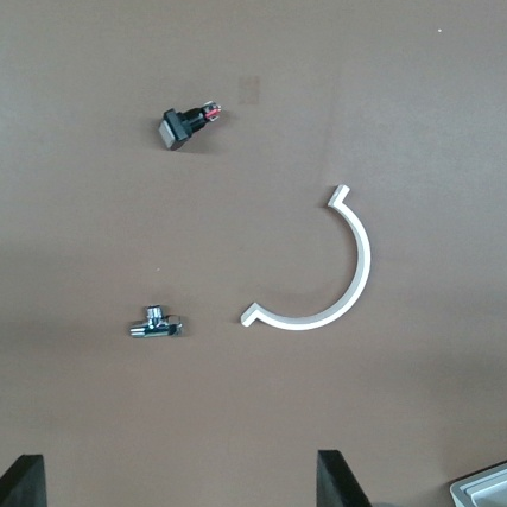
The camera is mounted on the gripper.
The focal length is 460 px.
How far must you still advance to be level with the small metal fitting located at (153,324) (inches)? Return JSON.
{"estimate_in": 15}
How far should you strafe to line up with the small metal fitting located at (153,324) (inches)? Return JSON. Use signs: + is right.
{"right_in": -2}
